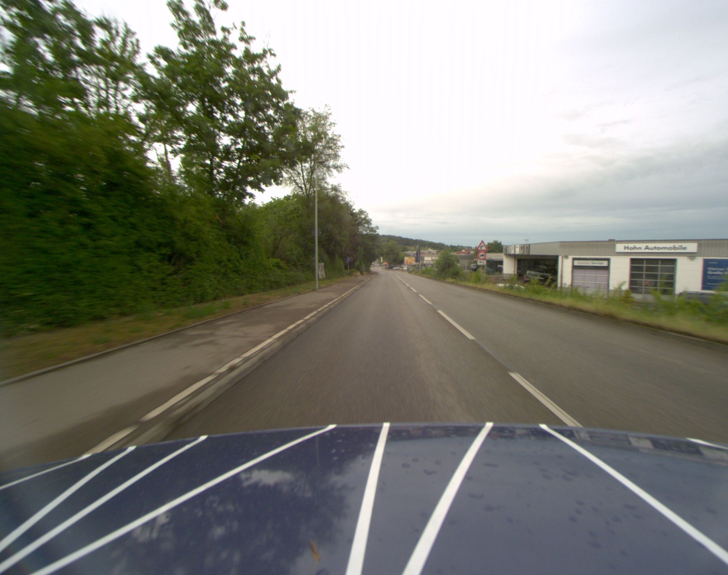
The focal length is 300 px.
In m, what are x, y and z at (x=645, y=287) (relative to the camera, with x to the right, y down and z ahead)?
(25.29, -0.01, 25.33)

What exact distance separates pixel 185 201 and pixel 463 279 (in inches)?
803

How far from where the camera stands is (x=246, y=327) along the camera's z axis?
27.1 feet

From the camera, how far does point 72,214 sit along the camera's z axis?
670cm

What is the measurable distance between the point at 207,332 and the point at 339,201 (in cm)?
1991

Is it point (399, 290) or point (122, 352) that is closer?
point (122, 352)

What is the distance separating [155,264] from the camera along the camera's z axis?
9.08 meters

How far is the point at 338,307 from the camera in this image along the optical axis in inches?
508

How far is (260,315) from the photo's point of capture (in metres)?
10.3

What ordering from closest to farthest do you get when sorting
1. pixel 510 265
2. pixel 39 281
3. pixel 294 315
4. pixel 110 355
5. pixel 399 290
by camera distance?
pixel 110 355
pixel 39 281
pixel 294 315
pixel 399 290
pixel 510 265

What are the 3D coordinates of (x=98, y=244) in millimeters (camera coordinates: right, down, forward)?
(-5886, -992, 7277)

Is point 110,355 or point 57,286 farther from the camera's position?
point 57,286

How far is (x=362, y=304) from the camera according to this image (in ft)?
45.2

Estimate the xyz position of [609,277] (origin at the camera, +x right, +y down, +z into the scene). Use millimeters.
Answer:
(23280, -948, 26959)

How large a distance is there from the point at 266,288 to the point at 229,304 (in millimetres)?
4855

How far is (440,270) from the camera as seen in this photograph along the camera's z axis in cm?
3872

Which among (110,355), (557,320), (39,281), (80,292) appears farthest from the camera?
(557,320)

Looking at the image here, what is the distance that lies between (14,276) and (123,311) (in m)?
2.31

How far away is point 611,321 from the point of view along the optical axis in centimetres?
718

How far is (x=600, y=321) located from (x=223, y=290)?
12768 millimetres

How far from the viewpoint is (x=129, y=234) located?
8065 millimetres

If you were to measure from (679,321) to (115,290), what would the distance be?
13.0 metres

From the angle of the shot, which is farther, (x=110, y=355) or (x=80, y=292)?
(x=80, y=292)
